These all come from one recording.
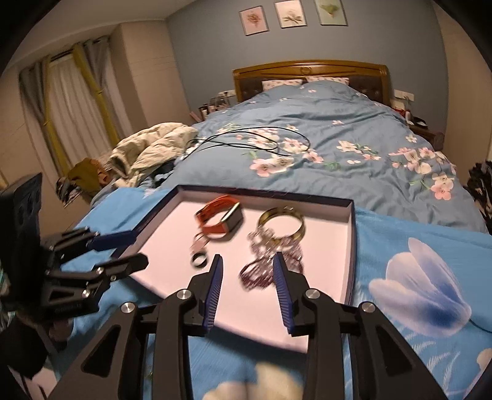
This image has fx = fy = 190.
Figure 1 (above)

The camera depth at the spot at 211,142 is 68 centimetres.
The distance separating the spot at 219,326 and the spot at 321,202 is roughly 19 centimetres.
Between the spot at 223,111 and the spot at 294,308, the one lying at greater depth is the spot at 223,111.
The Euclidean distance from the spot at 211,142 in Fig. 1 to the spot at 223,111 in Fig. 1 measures 113 centimetres.
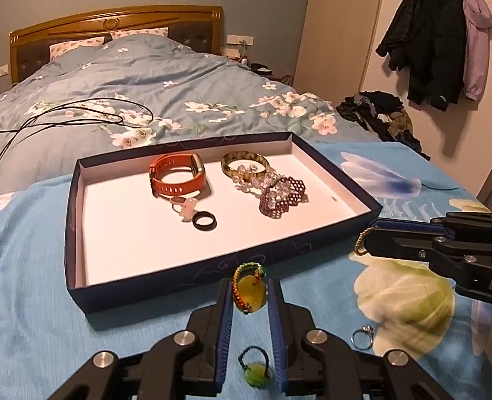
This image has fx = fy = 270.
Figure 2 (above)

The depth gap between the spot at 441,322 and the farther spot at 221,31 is 184 centimetres.
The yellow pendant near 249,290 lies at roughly 12 centimetres from the camera.
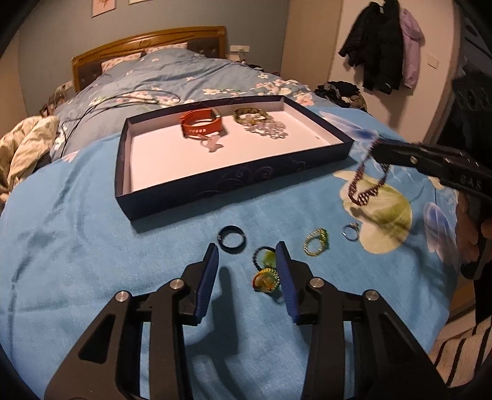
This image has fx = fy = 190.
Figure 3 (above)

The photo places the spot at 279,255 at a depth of 11 centimetres.
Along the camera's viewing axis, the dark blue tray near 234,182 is 18 centimetres out.
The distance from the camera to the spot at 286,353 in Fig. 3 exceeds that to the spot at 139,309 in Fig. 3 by 3 centimetres.
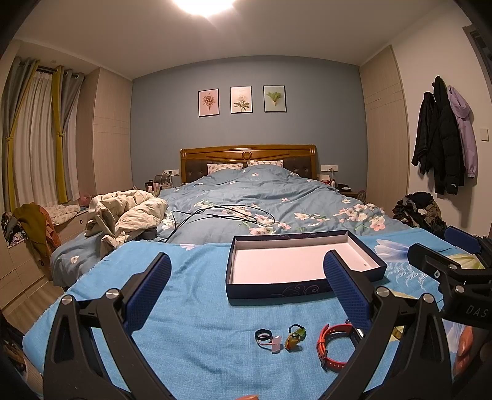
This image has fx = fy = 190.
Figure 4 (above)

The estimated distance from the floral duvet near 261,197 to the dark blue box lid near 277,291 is 104 centimetres.
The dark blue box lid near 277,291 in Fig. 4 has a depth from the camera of 27 centimetres.
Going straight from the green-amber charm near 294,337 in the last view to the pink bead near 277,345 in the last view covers 2 centimetres.
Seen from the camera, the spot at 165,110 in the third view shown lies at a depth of 26 centimetres.
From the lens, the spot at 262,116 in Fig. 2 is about 83 centimetres away.
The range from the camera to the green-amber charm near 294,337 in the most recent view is 18 centimetres.
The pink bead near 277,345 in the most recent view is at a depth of 18 centimetres.
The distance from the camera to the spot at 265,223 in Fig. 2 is 26 centimetres.
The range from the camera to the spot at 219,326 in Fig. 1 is 14 centimetres.
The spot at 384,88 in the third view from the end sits 164 centimetres from the camera.
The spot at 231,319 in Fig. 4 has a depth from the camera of 23 centimetres.
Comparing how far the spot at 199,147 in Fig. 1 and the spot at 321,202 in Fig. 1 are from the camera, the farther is the spot at 199,147 in Fig. 1.
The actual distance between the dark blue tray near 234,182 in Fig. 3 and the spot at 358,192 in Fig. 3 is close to 15 centimetres.
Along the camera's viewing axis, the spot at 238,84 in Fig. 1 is 197 centimetres out.
